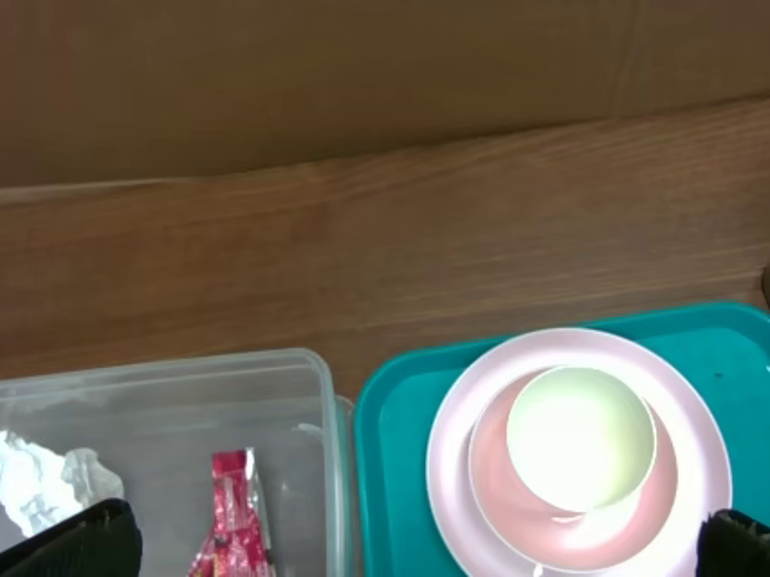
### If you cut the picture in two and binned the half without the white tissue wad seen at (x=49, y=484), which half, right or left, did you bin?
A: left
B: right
B

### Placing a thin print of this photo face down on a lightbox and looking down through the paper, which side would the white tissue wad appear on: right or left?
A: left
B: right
B

